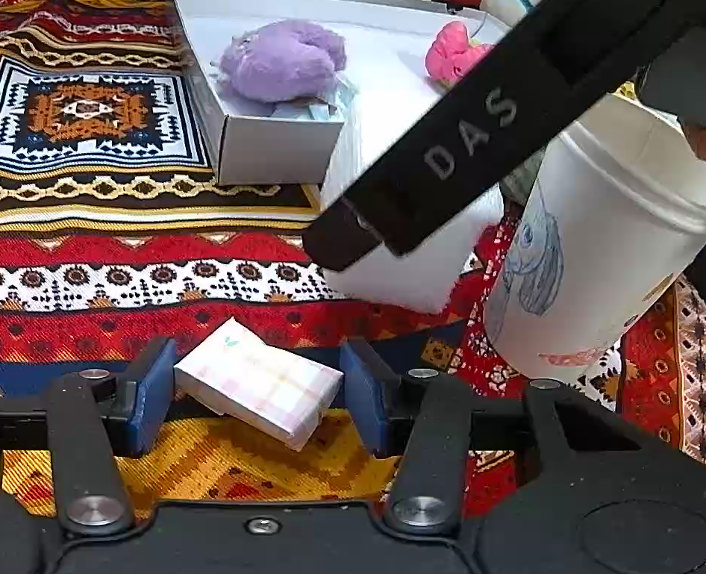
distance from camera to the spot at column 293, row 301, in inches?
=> 8.1
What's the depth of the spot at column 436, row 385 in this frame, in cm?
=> 10.8
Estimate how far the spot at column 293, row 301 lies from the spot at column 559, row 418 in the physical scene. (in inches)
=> 4.9
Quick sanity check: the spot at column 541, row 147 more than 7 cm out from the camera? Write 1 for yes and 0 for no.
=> 1
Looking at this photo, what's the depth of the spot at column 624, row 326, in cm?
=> 18.9
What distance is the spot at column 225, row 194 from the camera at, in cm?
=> 23.6
